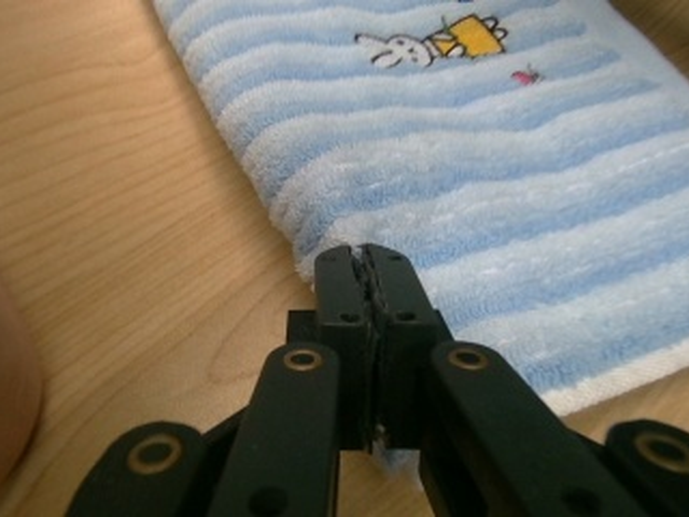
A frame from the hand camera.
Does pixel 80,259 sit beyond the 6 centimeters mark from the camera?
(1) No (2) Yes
2
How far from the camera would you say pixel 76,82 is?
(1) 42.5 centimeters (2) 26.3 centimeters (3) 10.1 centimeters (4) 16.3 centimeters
4
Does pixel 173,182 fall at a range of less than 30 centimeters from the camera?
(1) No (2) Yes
2
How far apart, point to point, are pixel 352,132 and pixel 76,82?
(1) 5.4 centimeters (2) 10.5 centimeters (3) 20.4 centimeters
2
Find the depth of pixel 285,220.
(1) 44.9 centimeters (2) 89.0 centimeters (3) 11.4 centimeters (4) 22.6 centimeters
3
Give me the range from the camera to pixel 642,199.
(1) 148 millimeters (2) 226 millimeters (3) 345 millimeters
1
